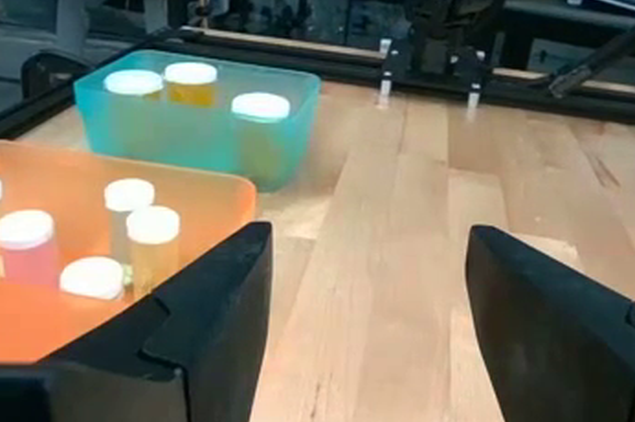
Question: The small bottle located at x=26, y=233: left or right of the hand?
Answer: left

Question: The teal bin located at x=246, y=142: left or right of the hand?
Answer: left

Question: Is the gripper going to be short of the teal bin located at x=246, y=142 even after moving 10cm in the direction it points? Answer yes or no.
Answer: yes

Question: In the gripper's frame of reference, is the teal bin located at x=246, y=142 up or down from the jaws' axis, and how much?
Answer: 9.5cm down

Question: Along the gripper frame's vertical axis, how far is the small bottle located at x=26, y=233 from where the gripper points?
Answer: 8.3cm down

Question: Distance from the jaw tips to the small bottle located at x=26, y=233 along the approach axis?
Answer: 16.4cm

